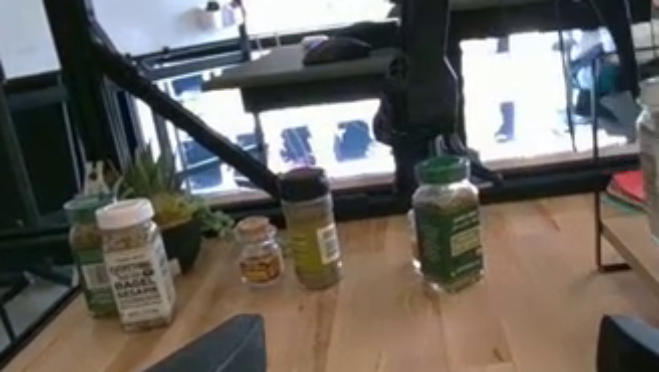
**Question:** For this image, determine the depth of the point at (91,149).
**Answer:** roughly 74.4 cm

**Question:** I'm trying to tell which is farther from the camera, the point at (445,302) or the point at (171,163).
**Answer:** the point at (171,163)

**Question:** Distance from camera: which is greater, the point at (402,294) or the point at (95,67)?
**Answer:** the point at (95,67)

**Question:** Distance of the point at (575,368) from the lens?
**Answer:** roughly 40.7 cm

